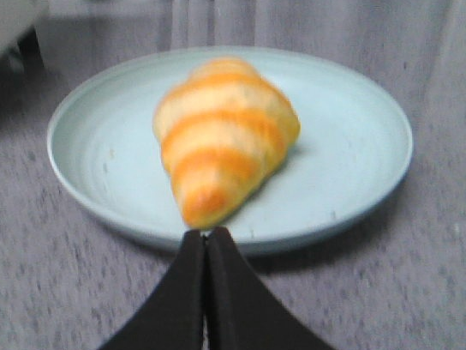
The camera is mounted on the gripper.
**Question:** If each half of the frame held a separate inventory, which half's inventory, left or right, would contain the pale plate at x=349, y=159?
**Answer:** right

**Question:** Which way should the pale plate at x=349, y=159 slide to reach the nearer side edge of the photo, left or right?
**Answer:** right

